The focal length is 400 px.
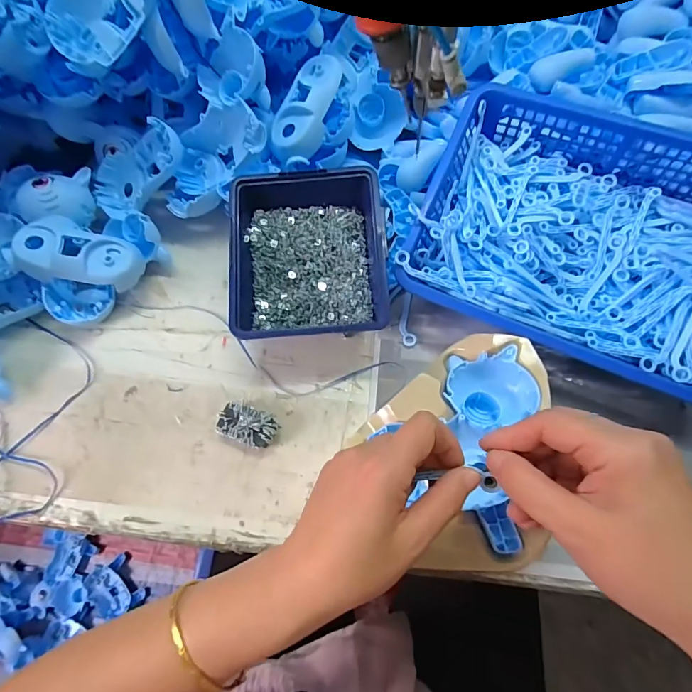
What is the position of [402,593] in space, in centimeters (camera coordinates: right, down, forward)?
(7.0, 30.6, 49.8)

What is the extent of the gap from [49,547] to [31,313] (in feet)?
2.77

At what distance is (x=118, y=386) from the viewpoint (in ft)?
1.31

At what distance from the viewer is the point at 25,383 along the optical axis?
1.352ft

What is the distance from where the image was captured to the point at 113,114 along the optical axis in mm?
484

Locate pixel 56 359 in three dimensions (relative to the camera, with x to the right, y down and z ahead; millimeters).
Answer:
(-298, 14, 415)

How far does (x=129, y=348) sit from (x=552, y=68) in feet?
1.77

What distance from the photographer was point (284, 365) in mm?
401

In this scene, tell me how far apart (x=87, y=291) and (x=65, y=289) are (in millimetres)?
21

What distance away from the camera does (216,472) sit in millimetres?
364

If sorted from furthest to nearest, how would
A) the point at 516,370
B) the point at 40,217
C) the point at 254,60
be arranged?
the point at 40,217
the point at 254,60
the point at 516,370

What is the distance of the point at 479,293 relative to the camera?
37.1 cm

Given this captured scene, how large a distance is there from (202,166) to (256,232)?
0.376ft

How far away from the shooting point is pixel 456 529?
0.30 m

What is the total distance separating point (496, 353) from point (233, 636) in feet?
0.90

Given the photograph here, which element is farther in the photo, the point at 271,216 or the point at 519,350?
the point at 271,216

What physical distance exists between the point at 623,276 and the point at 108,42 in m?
0.52

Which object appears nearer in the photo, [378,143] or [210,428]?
[210,428]

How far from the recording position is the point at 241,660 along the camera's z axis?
0.21 meters

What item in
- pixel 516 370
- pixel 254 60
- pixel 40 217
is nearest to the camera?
pixel 516 370

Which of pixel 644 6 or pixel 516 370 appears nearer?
pixel 516 370

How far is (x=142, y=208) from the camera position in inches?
17.16

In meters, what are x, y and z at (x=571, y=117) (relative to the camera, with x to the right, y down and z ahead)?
(0.210, -0.212, 0.375)
